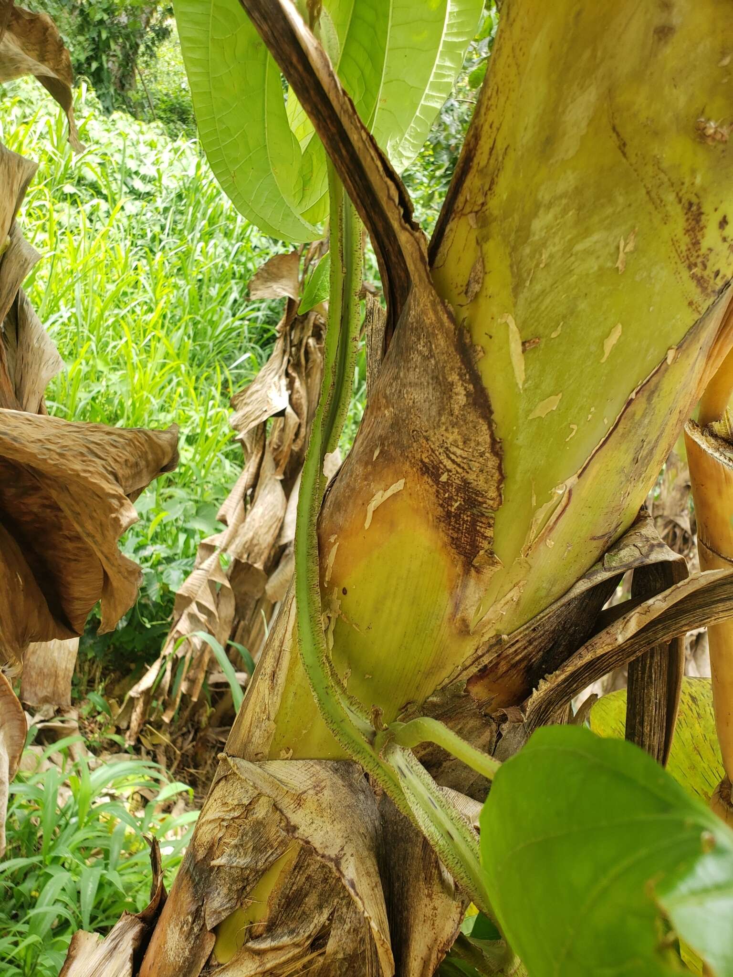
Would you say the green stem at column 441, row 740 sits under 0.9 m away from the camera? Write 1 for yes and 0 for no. 1
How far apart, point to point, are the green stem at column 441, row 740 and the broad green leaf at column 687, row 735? 39.3 cm
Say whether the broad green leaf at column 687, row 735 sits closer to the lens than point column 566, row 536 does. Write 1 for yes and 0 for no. 0
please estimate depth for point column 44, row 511 62.2 cm
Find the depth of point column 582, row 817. 35.6 cm
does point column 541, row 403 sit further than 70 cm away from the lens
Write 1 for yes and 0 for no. 0
